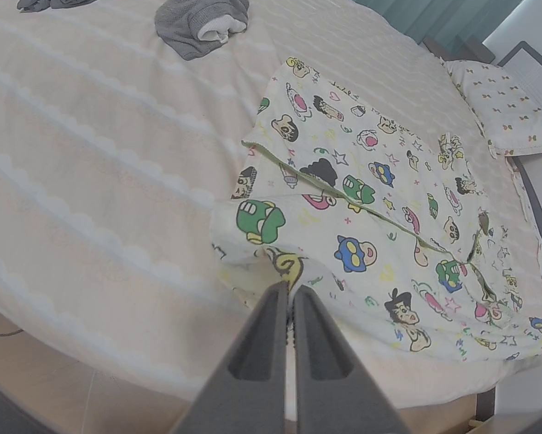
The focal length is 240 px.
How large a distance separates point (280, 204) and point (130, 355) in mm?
185

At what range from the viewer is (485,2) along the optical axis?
29.36 inches

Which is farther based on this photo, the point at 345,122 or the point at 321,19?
the point at 321,19

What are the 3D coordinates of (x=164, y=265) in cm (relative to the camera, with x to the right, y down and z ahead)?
(-9.0, 4.3, 19.8)

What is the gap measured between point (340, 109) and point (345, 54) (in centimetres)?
24.8

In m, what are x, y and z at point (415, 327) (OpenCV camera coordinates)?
(0.157, 0.132, 0.238)

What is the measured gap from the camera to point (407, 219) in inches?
12.19

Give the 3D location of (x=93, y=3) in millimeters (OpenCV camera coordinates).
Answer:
(-343, -363, 265)

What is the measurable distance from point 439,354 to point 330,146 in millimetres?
309

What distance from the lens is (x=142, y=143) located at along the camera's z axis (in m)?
0.225

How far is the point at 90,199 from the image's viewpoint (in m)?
0.190

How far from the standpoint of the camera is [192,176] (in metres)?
0.234

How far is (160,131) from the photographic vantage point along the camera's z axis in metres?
0.238

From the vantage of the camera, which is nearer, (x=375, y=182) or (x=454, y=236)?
(x=375, y=182)

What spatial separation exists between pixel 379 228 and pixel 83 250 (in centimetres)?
30.7

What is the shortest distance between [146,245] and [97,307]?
0.065 m

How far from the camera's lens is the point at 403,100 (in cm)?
48.5

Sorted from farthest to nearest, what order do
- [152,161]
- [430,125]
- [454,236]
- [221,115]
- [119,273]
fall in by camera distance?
[430,125]
[454,236]
[221,115]
[152,161]
[119,273]

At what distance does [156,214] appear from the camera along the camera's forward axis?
0.209m

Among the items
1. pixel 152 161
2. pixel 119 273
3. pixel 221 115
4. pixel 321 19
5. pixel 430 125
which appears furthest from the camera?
pixel 321 19

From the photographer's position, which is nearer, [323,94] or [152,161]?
[152,161]

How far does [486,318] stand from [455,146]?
15.42 inches

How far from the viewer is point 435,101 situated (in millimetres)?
593
